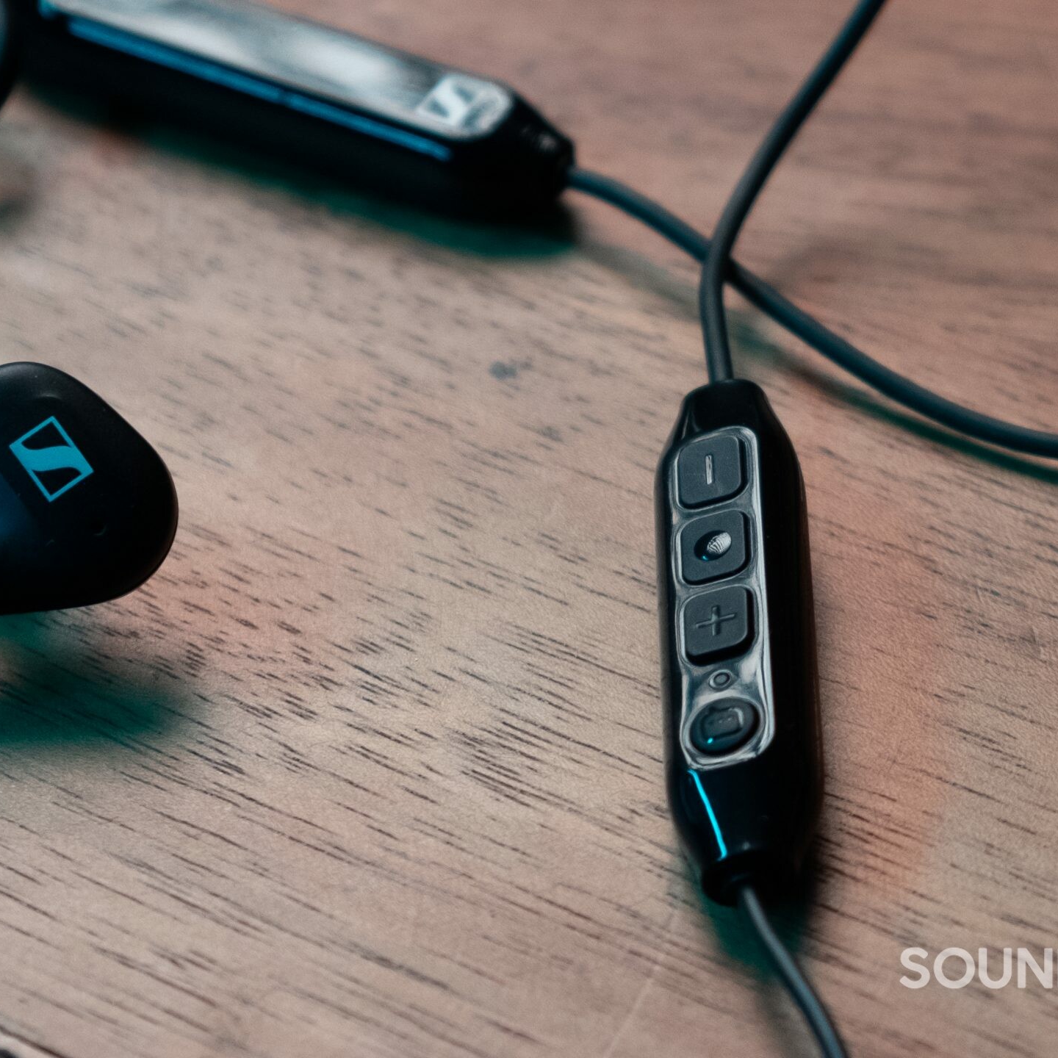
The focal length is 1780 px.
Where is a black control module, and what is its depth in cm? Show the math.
Location: (738, 641)
Edge pixels: (724, 384), (749, 882)
Size in the image = √((749 - 724)² + (882 - 384)²) = 499 px
Actual size ≈ 4.3 cm
Distance = focal length × actual size / size in the image = 1780 × 4.3 / 499 = 15.3 cm
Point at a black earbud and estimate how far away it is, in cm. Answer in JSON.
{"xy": [18, 503], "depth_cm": 15.5}
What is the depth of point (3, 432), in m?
0.16
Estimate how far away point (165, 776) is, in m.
0.15
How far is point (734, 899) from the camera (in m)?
0.15
